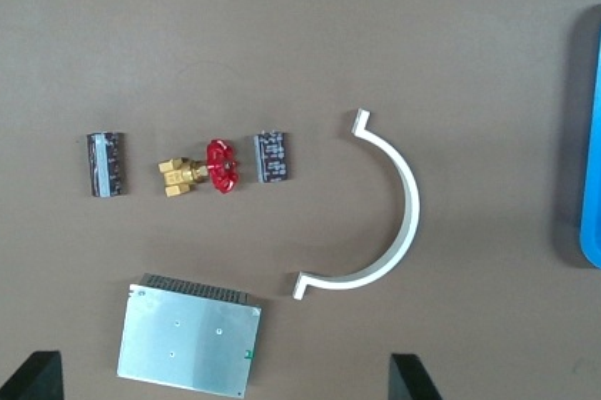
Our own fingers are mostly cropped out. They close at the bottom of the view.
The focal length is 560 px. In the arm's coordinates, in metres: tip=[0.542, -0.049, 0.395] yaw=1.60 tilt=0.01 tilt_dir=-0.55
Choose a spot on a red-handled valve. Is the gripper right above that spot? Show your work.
Red-handled valve: at (199, 170)
Where the gripper would land: (253, 197)
Offset right in the image ≈ -0.051 m
Offset up in the image ≈ 0.031 m
Image right, in the arm's axes = (cos(yaw), sin(yaw)) = (cos(1.60), sin(1.60)) = (-0.029, 1.000)
Image up, in the arm's axes = (-sin(yaw), cos(yaw)) = (-1.000, -0.029)
Move = offset right × image right + offset up × image up = -0.051 × (-0.029, 1.000) + 0.031 × (-1.000, -0.029) = (-0.030, -0.052) m
Goal = tip + move = (0.542, -0.049) + (-0.030, -0.052) = (0.512, -0.101) m
Distance to move = √((-0.030)² + (-0.052)²) = 0.060 m
Lined up (within 0.02 m)? 0.060 ≥ 0.02, so no
